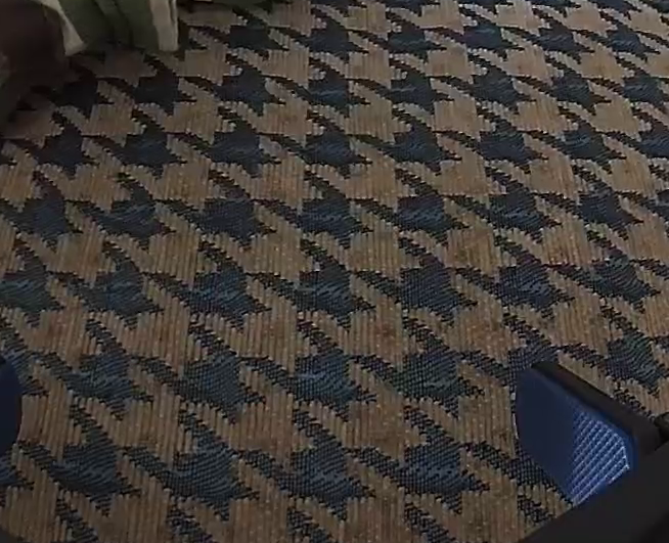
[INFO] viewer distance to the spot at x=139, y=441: 15 centimetres
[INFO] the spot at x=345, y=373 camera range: 16 centimetres
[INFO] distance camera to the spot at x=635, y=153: 19 centimetres
